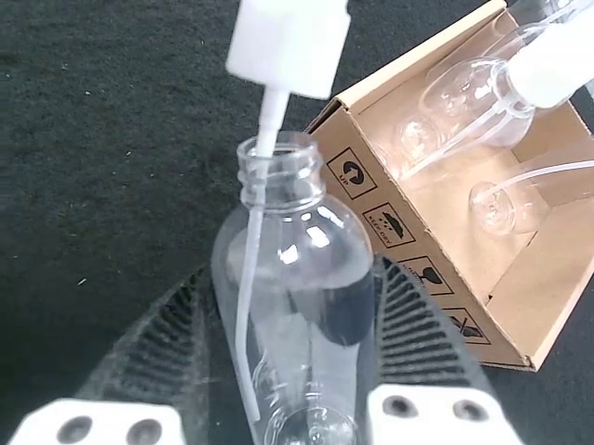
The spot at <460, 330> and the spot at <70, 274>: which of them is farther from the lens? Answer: spot at <460, 330>
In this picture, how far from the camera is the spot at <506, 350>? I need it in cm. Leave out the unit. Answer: 20.1
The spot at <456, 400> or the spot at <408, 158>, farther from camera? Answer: spot at <408, 158>
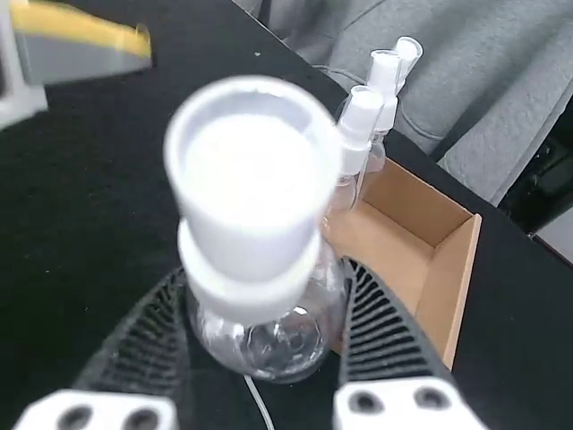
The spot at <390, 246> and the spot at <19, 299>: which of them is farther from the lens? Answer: spot at <390, 246>
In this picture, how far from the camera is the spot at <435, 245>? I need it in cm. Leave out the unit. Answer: 36.3
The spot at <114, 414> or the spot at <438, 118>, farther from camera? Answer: spot at <438, 118>
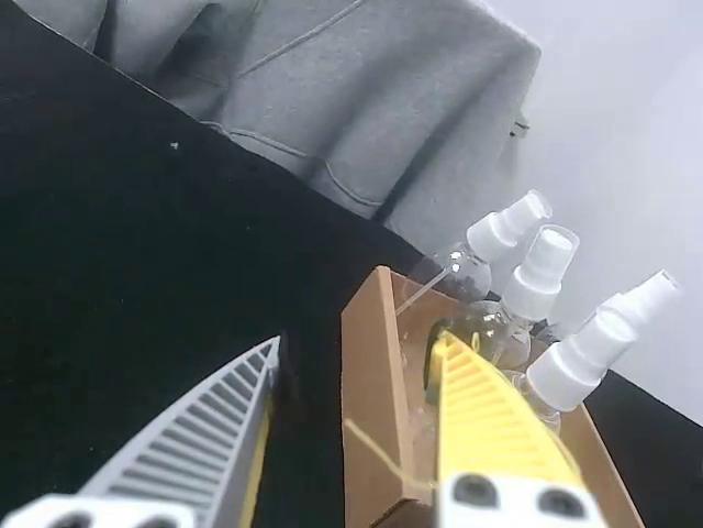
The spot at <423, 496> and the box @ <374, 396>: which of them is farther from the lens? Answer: box @ <374, 396>
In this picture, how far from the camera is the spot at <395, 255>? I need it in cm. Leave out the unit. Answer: 47.3
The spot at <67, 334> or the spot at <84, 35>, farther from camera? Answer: spot at <84, 35>
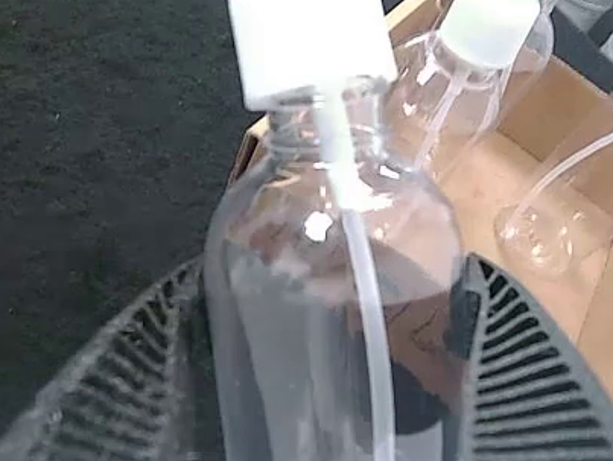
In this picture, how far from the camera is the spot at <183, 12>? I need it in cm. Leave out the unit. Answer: 34.7
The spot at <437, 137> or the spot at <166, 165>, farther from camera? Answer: spot at <166, 165>
